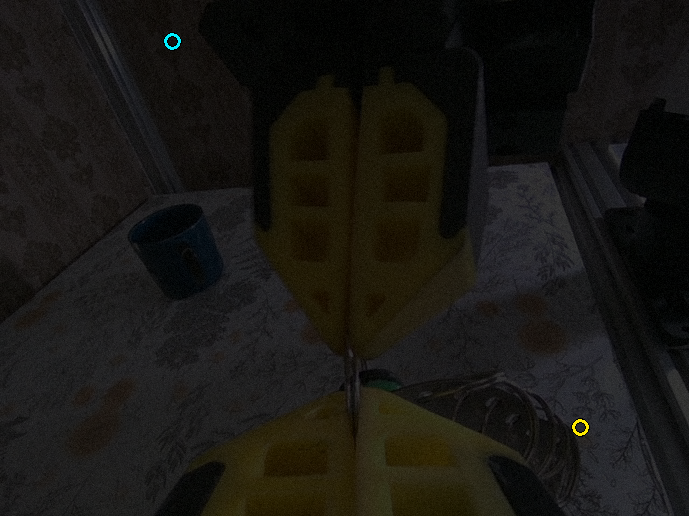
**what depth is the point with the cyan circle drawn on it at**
686 millimeters

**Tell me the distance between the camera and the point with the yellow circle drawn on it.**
288 millimeters

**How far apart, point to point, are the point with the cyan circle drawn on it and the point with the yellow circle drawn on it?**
768 millimeters

